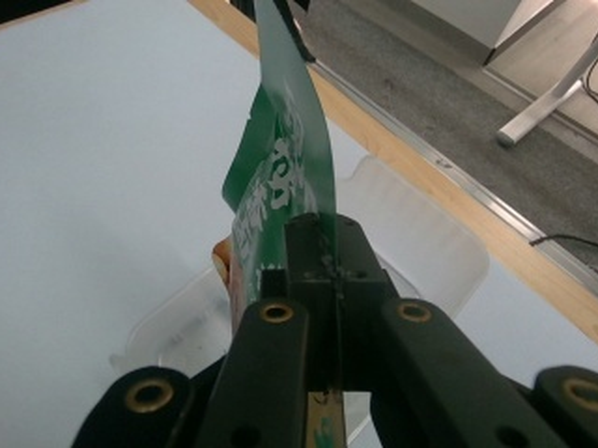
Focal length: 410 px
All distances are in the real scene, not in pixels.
Input: What's the straight distance from the point at (391, 56) over to the point at (597, 279)?
Output: 99.6 cm
Input: Estimate the camera's range to the point at (597, 279).
Output: 118.9 cm
Input: distance from camera to the point at (329, 379)?
Output: 8.0 cm
Input: Assess if the point at (369, 73) is at a larger distance from the camera than the point at (94, 155). (yes/no)
Output: Yes
